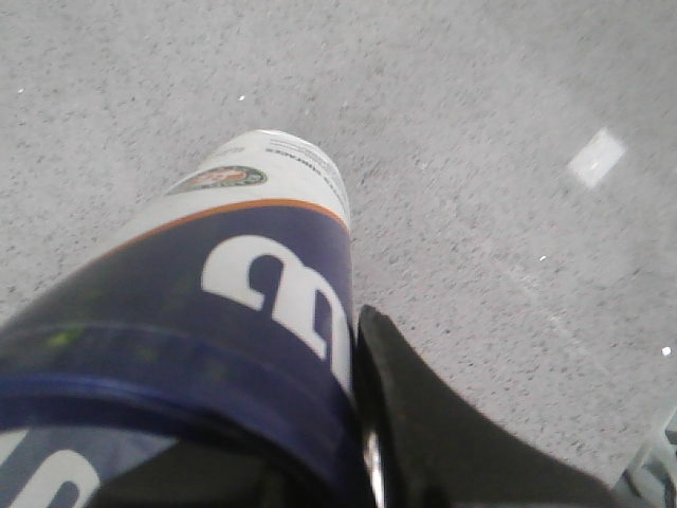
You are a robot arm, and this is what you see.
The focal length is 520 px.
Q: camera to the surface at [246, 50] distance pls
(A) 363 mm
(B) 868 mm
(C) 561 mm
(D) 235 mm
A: A
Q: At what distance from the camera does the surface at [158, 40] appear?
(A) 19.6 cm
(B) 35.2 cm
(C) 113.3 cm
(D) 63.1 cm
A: B
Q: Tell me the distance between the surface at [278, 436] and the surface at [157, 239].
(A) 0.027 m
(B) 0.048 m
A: B
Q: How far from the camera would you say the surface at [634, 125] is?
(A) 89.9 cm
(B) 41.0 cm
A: B
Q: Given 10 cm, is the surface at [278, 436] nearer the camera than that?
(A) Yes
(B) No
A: A
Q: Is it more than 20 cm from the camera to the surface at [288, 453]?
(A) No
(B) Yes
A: A
